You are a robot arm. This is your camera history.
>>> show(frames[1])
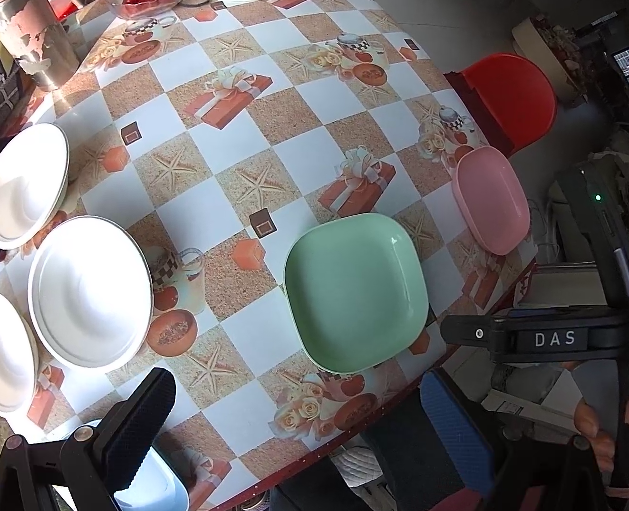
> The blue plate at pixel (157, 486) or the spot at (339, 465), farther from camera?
The spot at (339, 465)
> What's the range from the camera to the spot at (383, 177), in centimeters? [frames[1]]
33.3 centimeters
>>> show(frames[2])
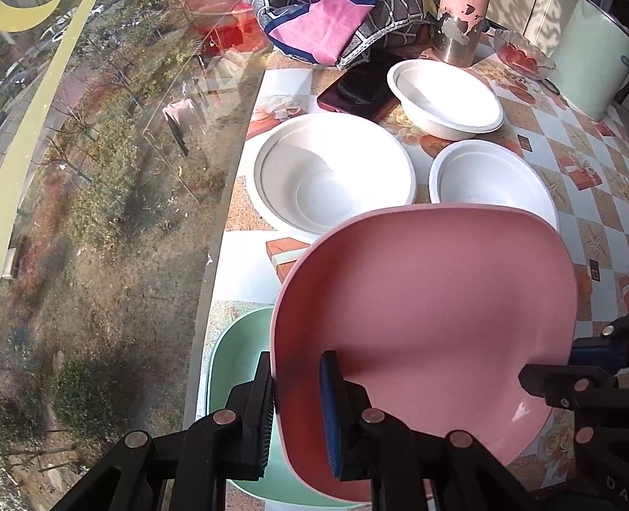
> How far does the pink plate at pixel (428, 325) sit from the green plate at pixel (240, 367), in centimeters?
15.0 centimeters
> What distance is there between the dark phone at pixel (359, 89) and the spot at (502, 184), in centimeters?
19.9 centimeters
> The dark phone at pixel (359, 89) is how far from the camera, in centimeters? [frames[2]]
31.9 centimeters
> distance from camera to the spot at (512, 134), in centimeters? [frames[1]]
80.0 centimeters
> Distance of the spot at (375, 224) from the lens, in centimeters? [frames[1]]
30.1 centimeters
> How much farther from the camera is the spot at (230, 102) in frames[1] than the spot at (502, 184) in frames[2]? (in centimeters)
4.5 centimeters
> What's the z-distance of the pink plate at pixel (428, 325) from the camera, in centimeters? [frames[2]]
12.6 centimeters
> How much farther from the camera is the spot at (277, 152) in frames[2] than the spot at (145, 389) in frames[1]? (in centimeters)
16.7 centimeters
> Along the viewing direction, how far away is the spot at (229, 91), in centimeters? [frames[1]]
29.4 centimeters
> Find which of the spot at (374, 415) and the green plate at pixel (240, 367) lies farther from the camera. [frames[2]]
The green plate at pixel (240, 367)
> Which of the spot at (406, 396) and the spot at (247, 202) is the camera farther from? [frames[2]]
The spot at (247, 202)
